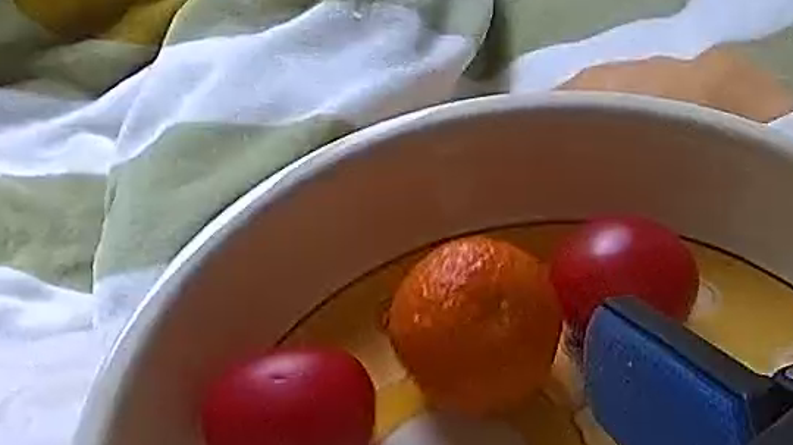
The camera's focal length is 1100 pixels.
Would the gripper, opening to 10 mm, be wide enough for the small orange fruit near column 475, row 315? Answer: No.
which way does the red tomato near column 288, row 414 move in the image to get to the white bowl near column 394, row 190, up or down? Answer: Up.
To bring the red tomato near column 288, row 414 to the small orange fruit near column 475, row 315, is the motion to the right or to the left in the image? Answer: Right.
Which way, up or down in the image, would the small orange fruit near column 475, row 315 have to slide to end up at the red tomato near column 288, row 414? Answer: Down.
